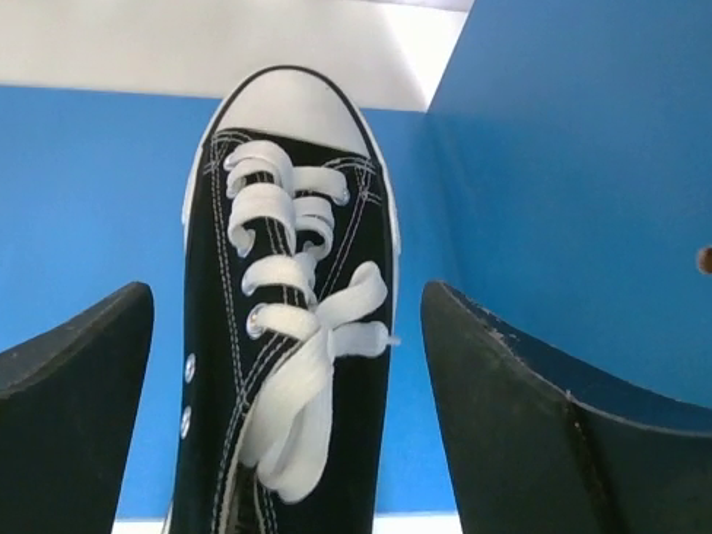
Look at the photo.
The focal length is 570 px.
> How far off is the black shoe at (291, 277) from the hand's fingertips? (in centimeters) No need to be exact.
1 cm.
